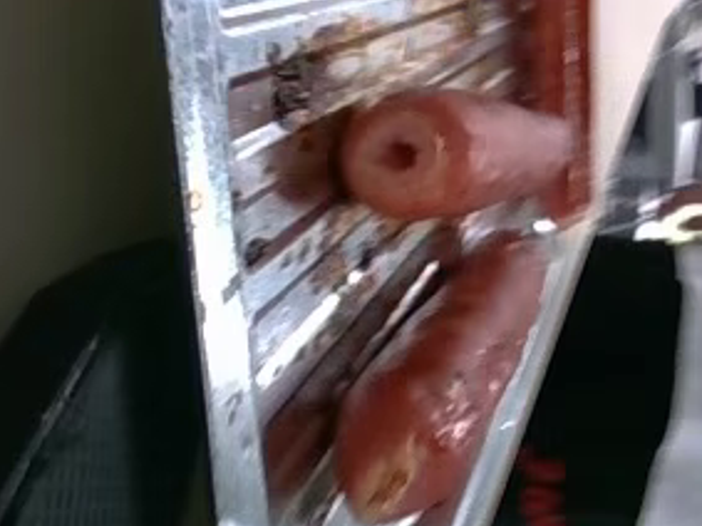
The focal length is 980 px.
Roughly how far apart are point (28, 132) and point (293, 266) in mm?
40

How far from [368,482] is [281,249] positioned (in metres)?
0.028

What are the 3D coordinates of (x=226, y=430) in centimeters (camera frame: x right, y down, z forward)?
(-0.9, 1.2, 7.5)

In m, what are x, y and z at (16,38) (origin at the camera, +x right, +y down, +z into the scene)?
(-0.026, -0.017, 0.079)

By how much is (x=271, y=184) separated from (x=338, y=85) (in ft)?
0.066

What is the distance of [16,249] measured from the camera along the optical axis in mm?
82

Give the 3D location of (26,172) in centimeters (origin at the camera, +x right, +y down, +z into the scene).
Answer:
(-2.6, -0.7, 8.1)

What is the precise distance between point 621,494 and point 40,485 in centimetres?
89.9

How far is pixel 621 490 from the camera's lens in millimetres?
899

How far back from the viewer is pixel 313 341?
122 millimetres

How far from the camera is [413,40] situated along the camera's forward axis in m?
0.147

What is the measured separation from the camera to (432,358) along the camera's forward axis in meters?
0.127

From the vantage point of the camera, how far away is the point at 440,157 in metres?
0.113

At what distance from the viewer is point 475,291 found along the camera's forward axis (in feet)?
0.491

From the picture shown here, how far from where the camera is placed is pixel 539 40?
0.718ft

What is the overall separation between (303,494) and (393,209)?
3.6 centimetres

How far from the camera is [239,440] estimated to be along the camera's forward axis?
7.7 cm

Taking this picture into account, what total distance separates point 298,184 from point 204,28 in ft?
0.158
